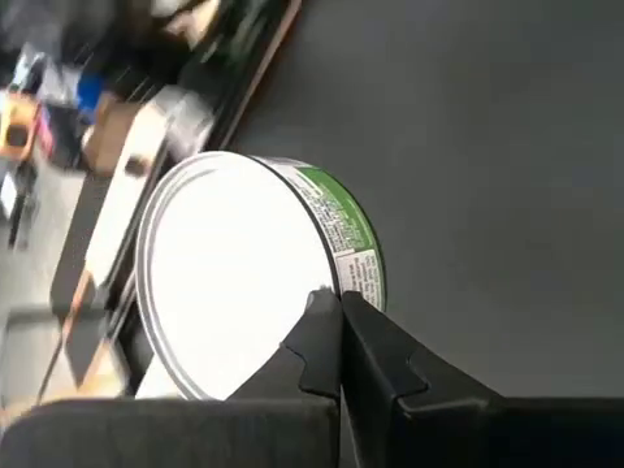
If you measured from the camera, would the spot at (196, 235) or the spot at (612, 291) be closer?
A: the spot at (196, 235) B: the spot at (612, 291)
A
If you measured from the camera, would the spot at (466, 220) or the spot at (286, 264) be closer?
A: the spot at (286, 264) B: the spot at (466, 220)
A
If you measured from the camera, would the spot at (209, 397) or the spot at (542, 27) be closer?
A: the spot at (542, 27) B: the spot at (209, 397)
B
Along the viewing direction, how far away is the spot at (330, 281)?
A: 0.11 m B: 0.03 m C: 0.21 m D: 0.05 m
A
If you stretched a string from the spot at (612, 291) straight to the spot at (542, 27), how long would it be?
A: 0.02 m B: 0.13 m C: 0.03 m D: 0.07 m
B
